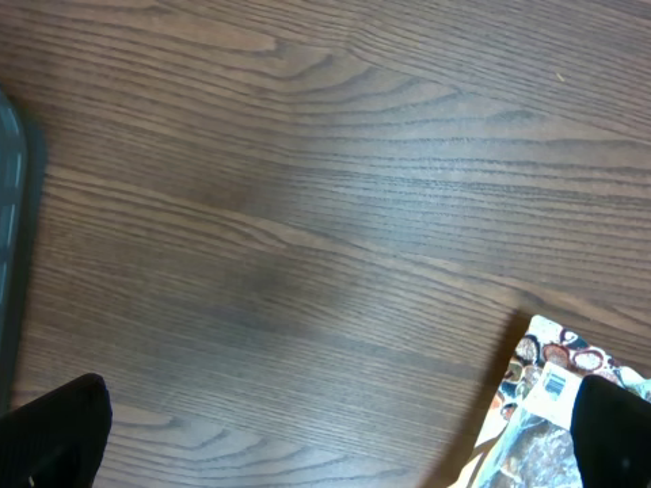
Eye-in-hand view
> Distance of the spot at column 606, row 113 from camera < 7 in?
No.
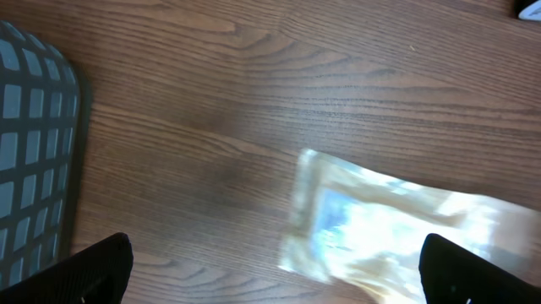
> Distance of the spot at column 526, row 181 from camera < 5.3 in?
No.
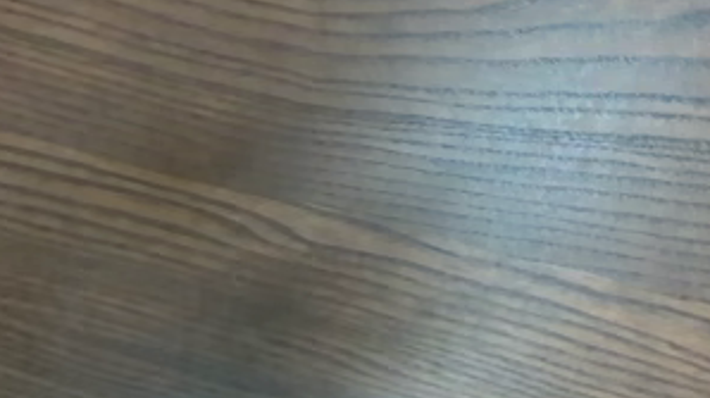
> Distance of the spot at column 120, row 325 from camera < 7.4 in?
No.
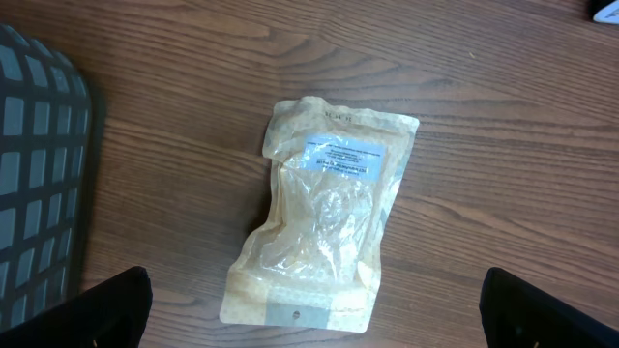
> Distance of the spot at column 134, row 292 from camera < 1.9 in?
No.
